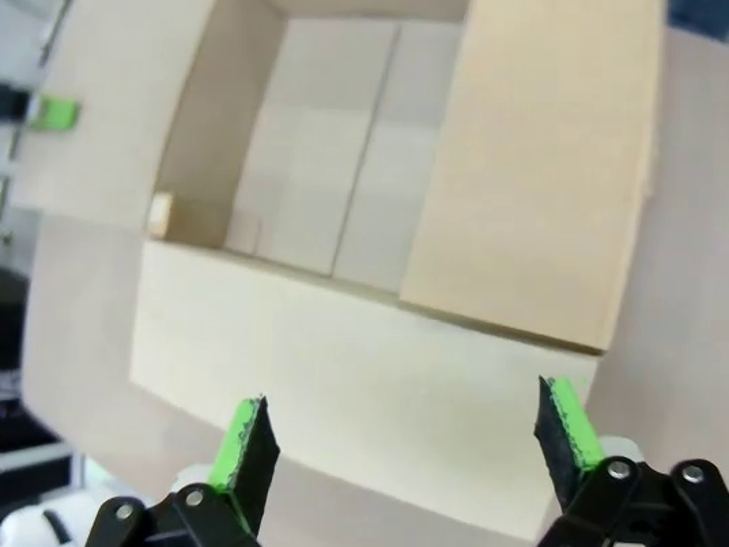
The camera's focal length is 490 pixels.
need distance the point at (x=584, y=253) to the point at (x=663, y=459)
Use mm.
205

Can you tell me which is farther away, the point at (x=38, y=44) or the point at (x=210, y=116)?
point at (x=38, y=44)

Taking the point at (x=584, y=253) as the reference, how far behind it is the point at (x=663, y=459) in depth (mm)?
65

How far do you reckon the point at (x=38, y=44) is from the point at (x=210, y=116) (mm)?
2582

